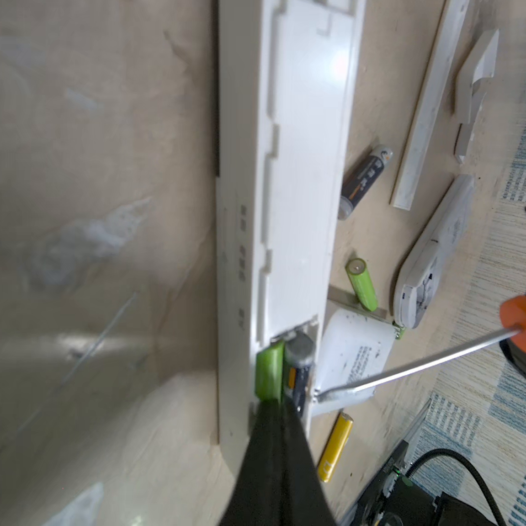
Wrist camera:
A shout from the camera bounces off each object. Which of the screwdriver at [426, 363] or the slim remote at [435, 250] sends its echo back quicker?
the screwdriver
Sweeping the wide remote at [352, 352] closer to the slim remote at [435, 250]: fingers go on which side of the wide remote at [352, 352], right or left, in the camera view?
left
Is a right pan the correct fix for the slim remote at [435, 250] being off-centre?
yes
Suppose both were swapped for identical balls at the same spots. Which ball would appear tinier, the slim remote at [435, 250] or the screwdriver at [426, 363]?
the slim remote
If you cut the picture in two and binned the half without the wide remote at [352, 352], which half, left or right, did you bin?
left
